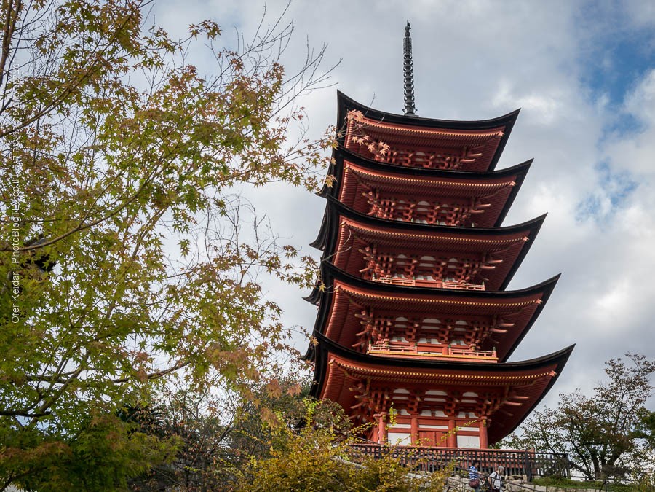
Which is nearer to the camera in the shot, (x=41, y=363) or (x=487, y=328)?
(x=41, y=363)

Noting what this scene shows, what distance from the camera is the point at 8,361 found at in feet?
22.5

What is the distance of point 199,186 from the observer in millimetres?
7285

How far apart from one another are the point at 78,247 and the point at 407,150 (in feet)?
55.8

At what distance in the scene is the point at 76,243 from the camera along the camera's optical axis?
7.78 metres

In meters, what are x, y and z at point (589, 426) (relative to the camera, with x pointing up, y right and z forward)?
(-7.94, 11.59, 25.73)

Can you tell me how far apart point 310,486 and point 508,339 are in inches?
519

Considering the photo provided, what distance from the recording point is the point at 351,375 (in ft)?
54.7

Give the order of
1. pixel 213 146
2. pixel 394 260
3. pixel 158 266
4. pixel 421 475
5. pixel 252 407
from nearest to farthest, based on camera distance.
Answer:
pixel 213 146 → pixel 158 266 → pixel 421 475 → pixel 252 407 → pixel 394 260

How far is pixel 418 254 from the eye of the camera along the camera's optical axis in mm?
20344

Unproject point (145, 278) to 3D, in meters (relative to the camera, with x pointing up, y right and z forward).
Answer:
(-0.44, -2.53, 8.09)

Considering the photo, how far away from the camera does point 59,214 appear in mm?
7258

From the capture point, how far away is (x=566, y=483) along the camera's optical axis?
1379 centimetres

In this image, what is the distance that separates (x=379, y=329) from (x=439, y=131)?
846 centimetres

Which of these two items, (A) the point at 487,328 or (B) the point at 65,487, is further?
(A) the point at 487,328

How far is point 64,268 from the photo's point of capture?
7.93 meters

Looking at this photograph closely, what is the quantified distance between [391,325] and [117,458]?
12205 mm

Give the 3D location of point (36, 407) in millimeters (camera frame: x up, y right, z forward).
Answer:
(-2072, -3728, 7469)

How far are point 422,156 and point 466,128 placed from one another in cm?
201

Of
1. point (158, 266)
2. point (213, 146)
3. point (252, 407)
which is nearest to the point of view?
point (213, 146)

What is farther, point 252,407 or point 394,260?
point 394,260

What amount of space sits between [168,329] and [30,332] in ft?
5.38

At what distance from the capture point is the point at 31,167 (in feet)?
24.4
